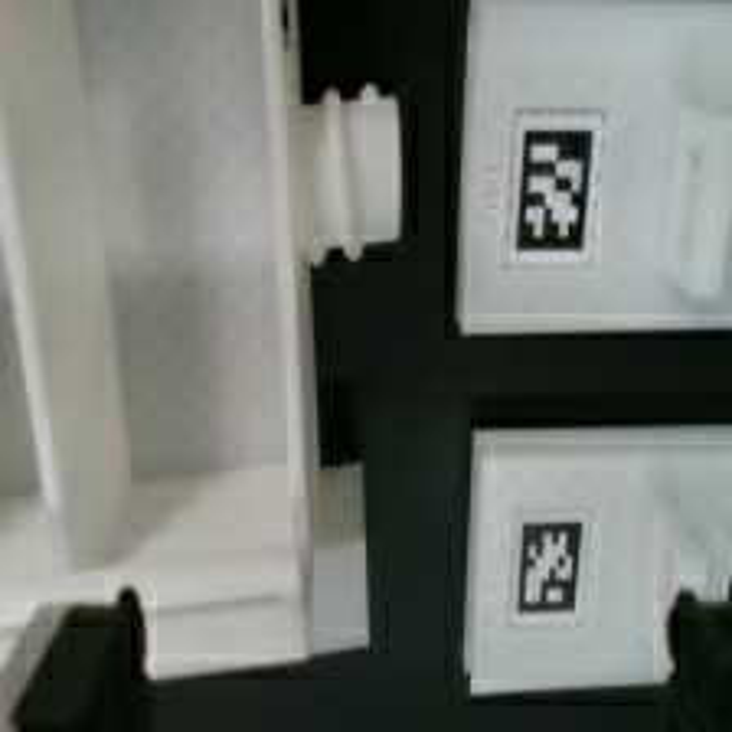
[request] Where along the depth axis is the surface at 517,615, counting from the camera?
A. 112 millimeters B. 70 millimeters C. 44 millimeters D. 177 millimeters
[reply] D
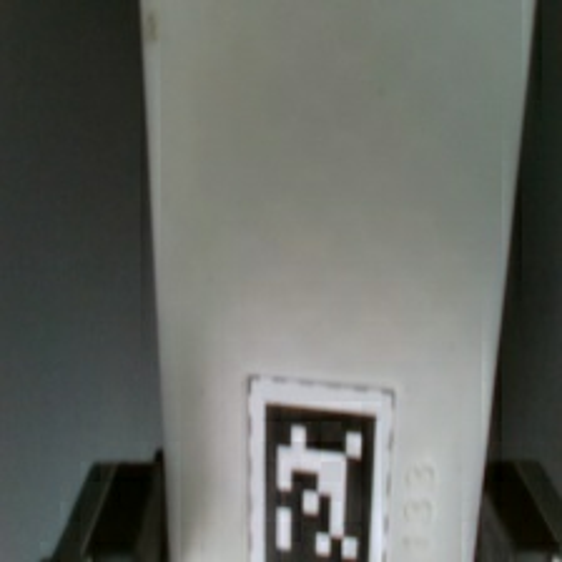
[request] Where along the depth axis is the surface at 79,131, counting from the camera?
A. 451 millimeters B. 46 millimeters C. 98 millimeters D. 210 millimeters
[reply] C
